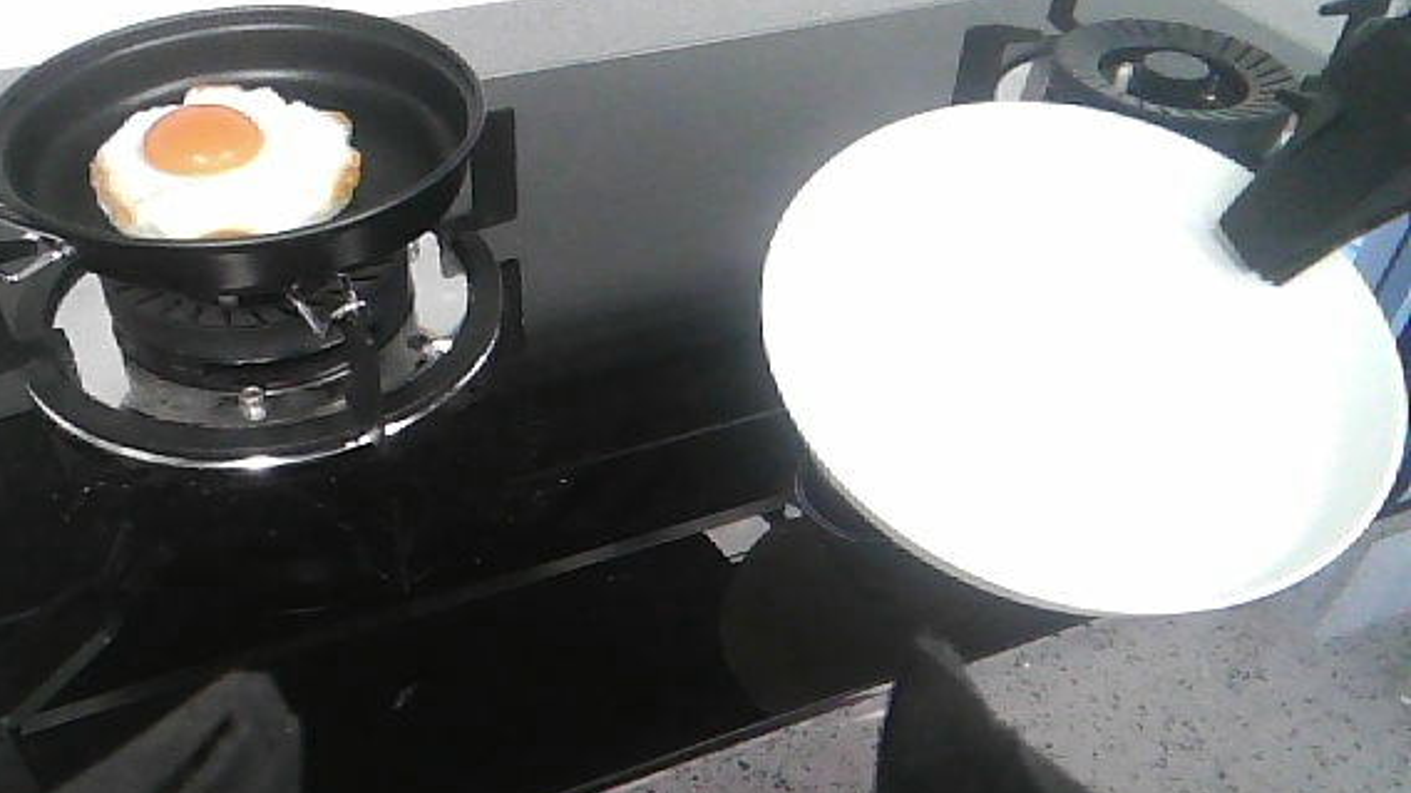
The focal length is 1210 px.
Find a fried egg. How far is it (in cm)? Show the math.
Location: (232, 160)
Opposite edges: (93, 161), (361, 161)
Size in pixels = 361 - 93 = 268 px
Actual size ≈ 8.9 cm
Depth = focal length × actual size / size in pixels = 1210 × 8.9 / 268 = 40.2 cm
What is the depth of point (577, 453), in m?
0.42
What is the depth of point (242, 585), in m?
0.38
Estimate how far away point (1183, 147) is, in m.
0.40
